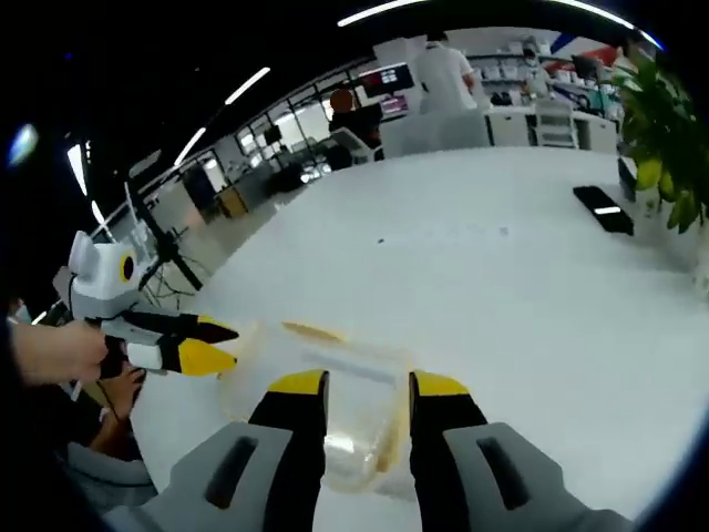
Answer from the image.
From this vantage point, how far off is point (346, 69) (feet)? Round it. Answer in JSON.
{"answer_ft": 13}
Which one is closer to the lens, point (550, 355) or point (528, 433), in this image? Answer in JSON.
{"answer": "point (528, 433)"}
What's the camera's distance to point (212, 263) (feet)? Round it. Answer in JSON.
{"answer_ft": 10}
Give me the range from the camera to point (182, 183). In feet, please. Round it. Answer in JSON.
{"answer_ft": 13}
Where along the depth axis is point (369, 136), counting from the camera (feet)? Round it. Answer in JSON.
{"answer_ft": 7}
Find the real distance, not the image one, between point (369, 136) and point (182, 183). In feet, please. Round it. Answer in JSON.
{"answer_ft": 15}
